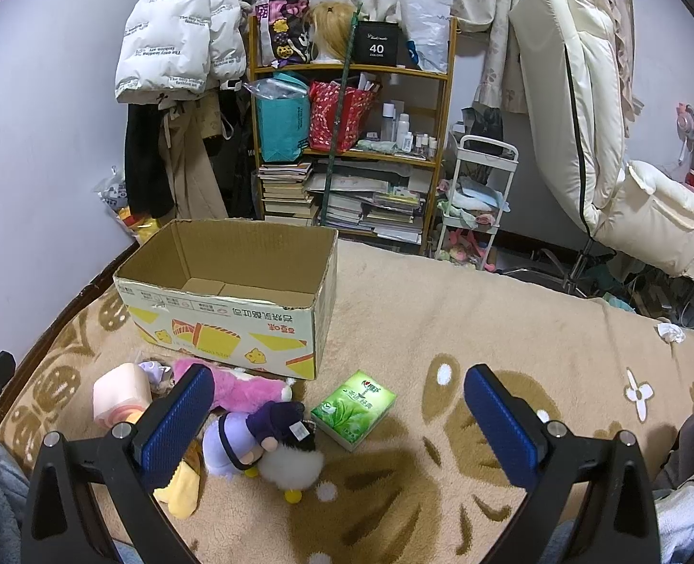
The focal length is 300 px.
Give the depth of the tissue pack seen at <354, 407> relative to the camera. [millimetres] roughly 272 millimetres
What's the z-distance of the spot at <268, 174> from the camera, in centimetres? roughly 105.1 centimetres
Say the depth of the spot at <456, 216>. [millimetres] roughly 901 millimetres
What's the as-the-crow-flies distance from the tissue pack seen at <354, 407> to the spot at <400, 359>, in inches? roughly 4.0 inches
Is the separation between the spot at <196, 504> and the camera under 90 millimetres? no
